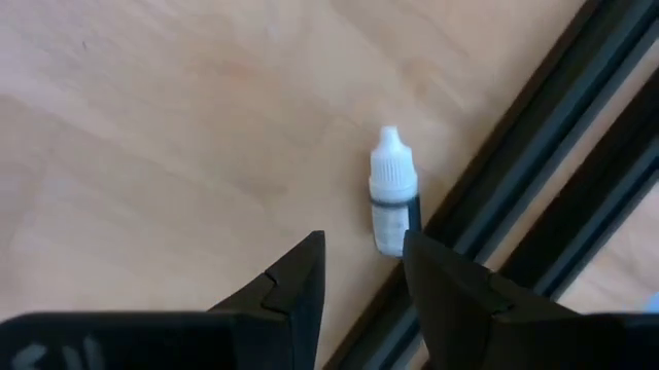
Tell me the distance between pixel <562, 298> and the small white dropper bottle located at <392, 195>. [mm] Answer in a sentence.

The distance from pixel <562, 298> to the small white dropper bottle located at <392, 195> is 150 mm.

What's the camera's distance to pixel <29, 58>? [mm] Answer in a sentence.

The camera sees pixel <29, 58> at a depth of 91 mm.

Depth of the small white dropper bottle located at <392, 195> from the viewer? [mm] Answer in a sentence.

As far as I can tell, the small white dropper bottle located at <392, 195> is 125 mm from the camera.

